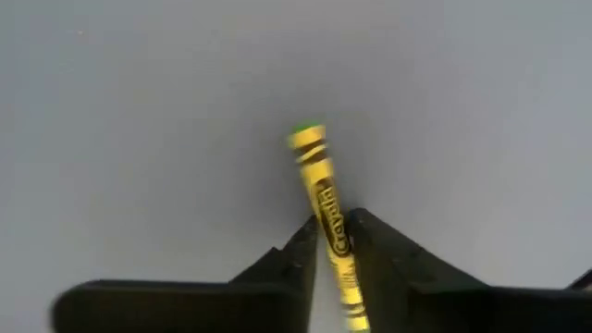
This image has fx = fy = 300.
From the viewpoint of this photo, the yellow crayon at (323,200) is 9.0 cm away.
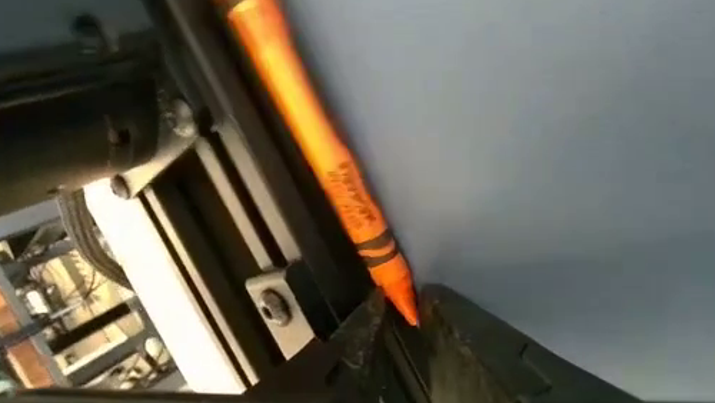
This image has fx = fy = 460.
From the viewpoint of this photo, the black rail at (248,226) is 10.1 cm away.
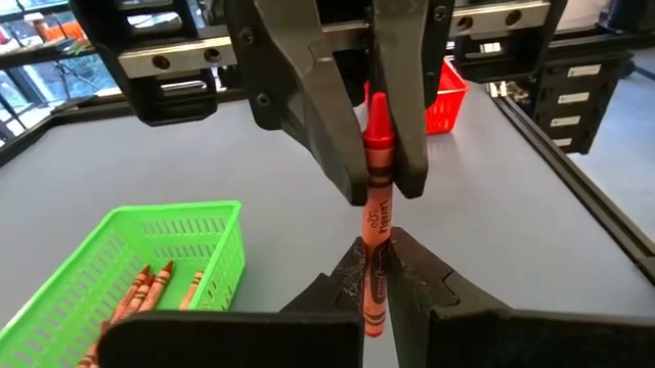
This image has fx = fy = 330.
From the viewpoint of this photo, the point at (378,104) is 8.2 cm away.
